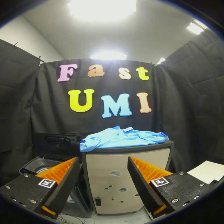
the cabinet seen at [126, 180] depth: 36.2 centimeters
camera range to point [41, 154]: 57.7 centimeters
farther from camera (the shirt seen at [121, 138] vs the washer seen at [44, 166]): the washer
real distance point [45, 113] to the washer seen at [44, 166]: 71.9 centimeters
